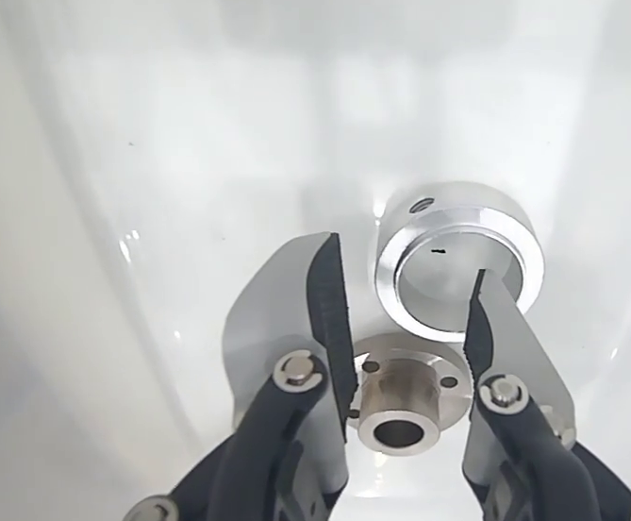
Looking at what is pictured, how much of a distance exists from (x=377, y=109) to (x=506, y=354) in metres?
0.069

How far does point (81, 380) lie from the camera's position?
201mm

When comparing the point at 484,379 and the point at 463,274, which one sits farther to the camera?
the point at 463,274

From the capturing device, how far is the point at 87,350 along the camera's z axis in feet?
0.619

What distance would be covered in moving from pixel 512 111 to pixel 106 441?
225 millimetres

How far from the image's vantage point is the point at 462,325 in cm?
14.1

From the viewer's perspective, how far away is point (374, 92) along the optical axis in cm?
11.4

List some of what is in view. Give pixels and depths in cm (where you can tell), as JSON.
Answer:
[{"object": "small flanged metal hub", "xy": [399, 411], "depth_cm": 14.8}, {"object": "silver ring collar", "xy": [460, 249]}, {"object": "clear plastic tray", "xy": [100, 62]}]

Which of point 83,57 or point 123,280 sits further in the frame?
point 123,280

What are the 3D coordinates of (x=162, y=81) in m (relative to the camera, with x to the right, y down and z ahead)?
(-0.038, -0.045, 0.122)

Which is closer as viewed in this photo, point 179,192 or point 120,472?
point 179,192

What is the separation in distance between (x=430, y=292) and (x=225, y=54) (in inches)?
3.42

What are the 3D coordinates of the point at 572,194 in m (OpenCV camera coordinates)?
(0.073, -0.019, 0.119)

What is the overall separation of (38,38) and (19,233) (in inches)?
2.55

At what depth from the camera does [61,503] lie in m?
0.207

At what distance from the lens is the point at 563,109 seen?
0.107 m

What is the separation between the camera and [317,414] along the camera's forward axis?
0.278ft

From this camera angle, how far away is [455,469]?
0.207 metres
